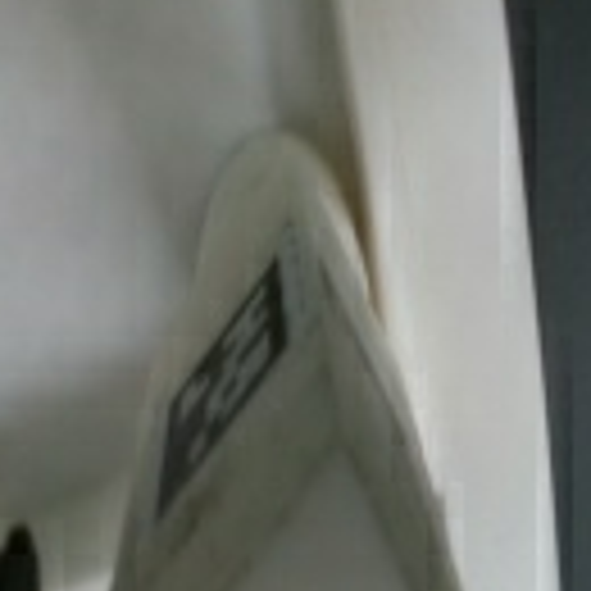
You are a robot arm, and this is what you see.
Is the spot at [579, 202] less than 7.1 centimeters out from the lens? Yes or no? no
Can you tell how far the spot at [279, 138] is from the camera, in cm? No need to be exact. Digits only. 15
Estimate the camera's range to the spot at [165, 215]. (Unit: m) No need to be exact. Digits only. 0.15
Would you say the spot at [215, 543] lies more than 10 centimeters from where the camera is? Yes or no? no
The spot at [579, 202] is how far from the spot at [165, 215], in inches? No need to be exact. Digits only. 4
